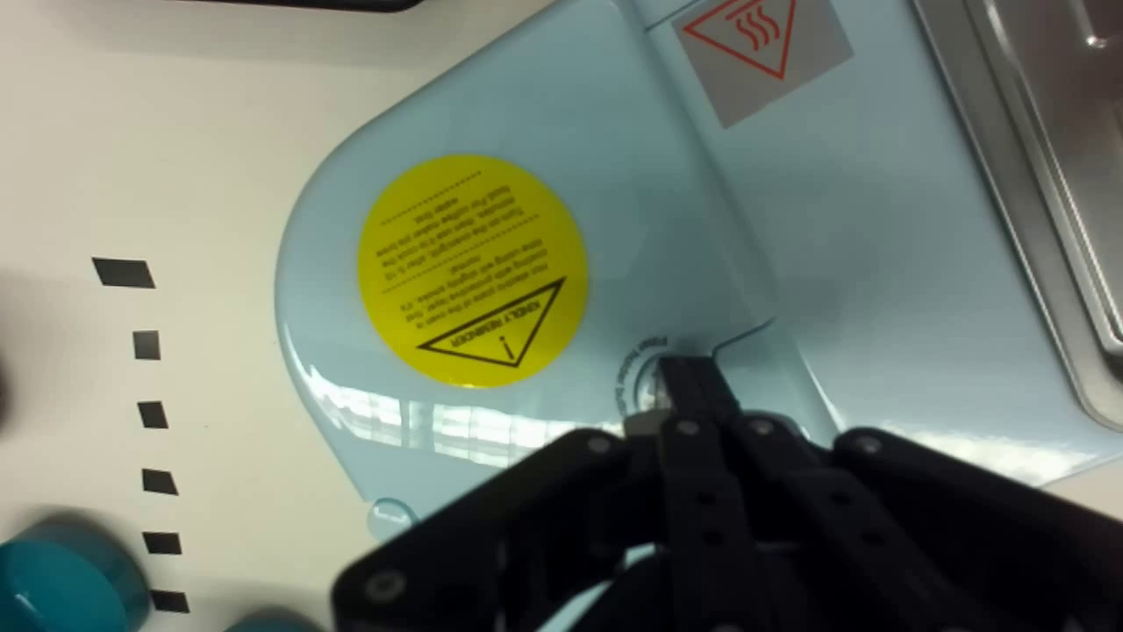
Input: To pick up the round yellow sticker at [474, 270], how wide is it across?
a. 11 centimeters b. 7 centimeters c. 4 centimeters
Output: b.
